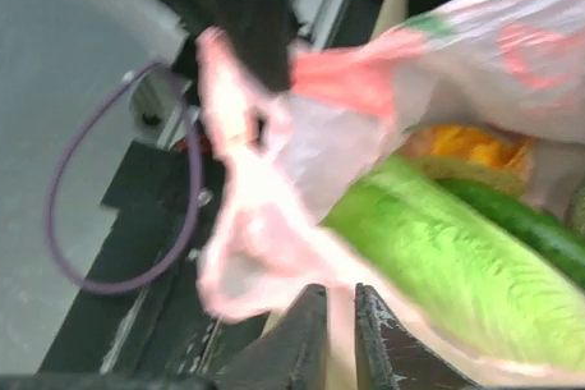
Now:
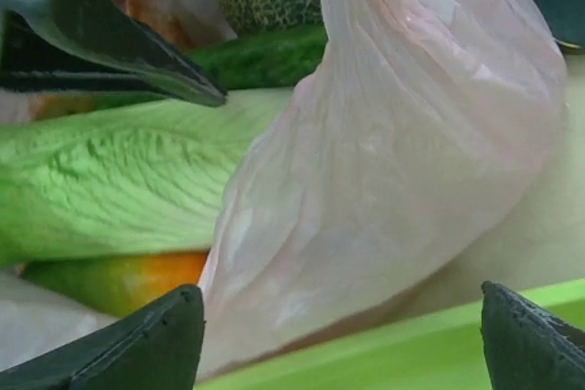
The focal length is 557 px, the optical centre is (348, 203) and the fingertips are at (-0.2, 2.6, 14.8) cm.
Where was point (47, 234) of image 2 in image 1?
[386, 259]
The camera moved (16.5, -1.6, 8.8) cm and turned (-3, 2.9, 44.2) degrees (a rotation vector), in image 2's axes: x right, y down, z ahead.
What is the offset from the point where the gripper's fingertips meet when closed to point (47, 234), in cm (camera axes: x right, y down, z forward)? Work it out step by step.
In image 1: (386, 259)
Lens distortion: small
With the camera's turn undone = (386, 259) rotated by (3, -2.9, -44.2) degrees = (378, 201)
Shift in x = 378 - 47 = 331 px
Pixels from centre = 378 - 348 = 30 px
Depth = (focal length × move right - pixels from centre × move ahead) / shift = (557 × 16.5 - 30 × 8.8) / 331 = (9190.5 - 264) / 331 = 8926.5 / 331 = 27.0 cm
Right of the camera = (x - centre x) × depth / focal length = (47 - 348) × 27.0 / 557 = -14.6 cm
Down from the camera = (y - centre y) × depth / focal length = (234 - 203) × 27.0 / 557 = 1.5 cm
Offset = (right, down, depth) - fingertips = (-14.6, 1.5, 27.0) - (-0.2, 2.6, 14.8) = (-14.4, -1.1, 12.2) cm
Between the fingers? no
